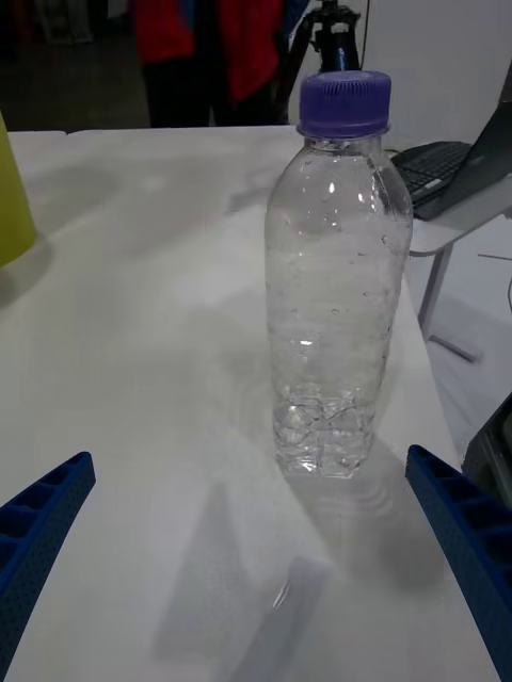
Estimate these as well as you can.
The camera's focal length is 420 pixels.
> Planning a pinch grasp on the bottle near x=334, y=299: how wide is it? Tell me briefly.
Close to 5.6 centimeters.
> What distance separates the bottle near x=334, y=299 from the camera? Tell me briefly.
17.2 centimeters.
